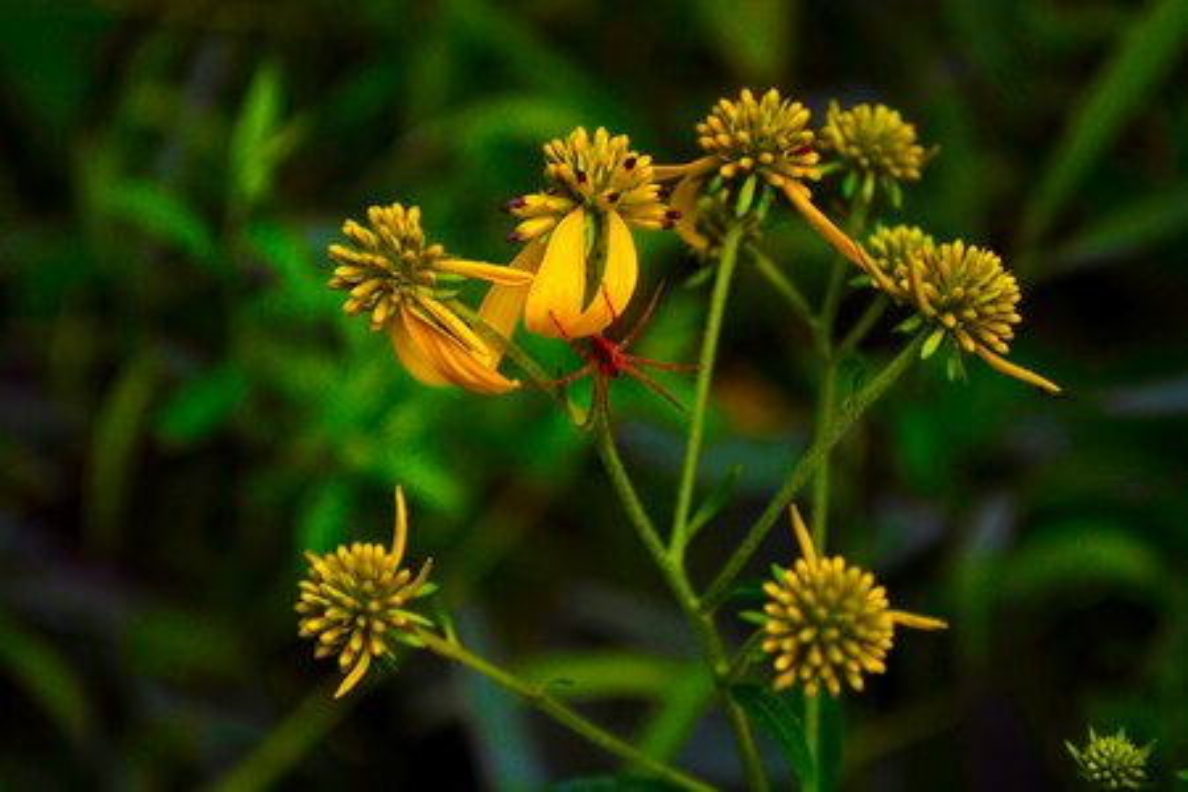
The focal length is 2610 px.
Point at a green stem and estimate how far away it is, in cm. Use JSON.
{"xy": [830, 370], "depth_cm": 34.5}
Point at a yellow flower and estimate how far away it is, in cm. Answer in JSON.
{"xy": [579, 236], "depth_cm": 30.3}
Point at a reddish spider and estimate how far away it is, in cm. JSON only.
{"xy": [616, 363], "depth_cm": 31.0}
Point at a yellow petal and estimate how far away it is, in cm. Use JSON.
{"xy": [561, 278], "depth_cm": 29.6}
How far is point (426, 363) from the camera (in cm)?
30.0
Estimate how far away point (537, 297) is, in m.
0.294
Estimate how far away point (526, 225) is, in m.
0.304
